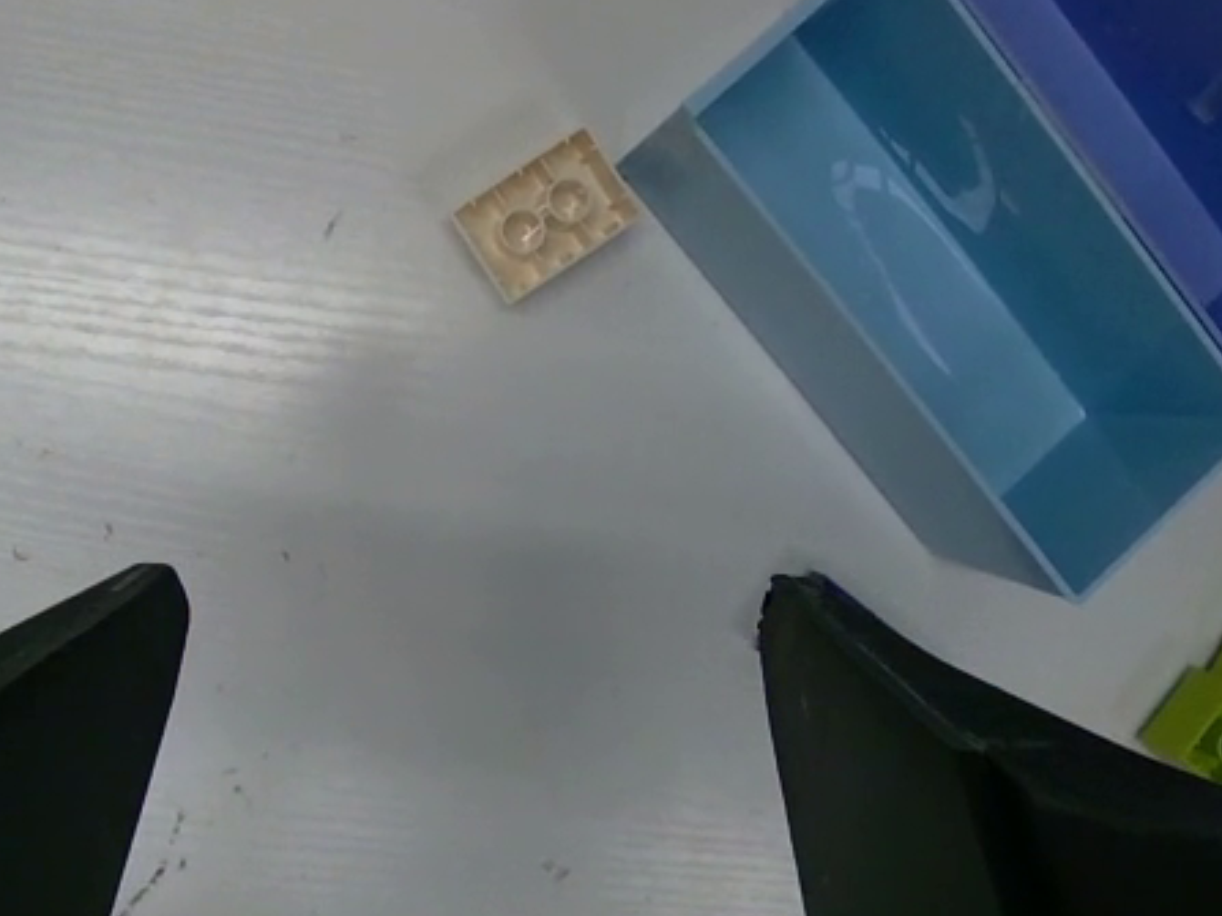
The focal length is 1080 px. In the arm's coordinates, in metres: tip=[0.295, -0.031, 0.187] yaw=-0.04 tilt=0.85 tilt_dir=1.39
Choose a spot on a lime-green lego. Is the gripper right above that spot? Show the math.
Lime-green lego: at (1209, 725)
Where the gripper would land: (393, 503)
Offset right in the picture: about 0.266 m
Offset up in the picture: about -0.073 m
Picture right, in the arm's axes = (cos(yaw), sin(yaw)) = (cos(-0.04), sin(-0.04)) = (0.999, -0.040)
Picture up, in the arm's axes = (-sin(yaw), cos(yaw)) = (0.040, 0.999)
Move = offset right * picture right + offset up * picture up = 0.266 * (0.999, -0.040) + (-0.073) * (0.040, 0.999) = (0.263, -0.084) m
Target = tip + move = (0.295, -0.031) + (0.263, -0.084) = (0.558, -0.115) m
Distance to move = sqrt(0.263^2 + (-0.084)^2) = 0.276 m
Lined up (within 0.02 m)? 0.276 >= 0.02, so no
